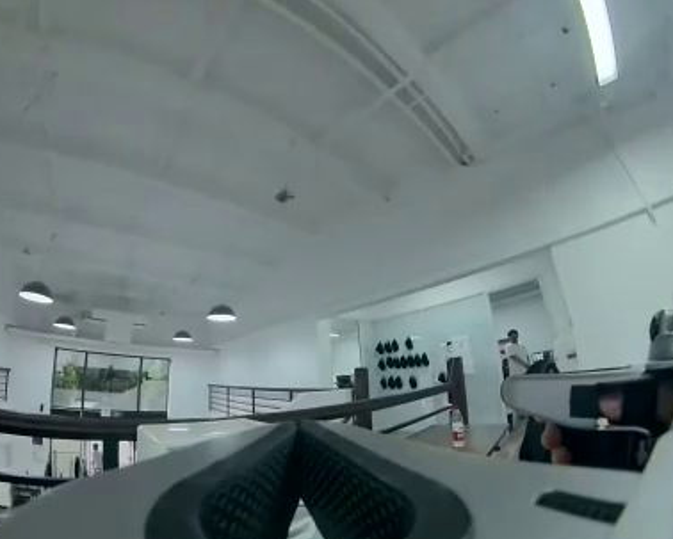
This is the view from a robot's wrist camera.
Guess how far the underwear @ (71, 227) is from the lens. Not found.
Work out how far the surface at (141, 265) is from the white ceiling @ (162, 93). Approximately 318 centimetres.
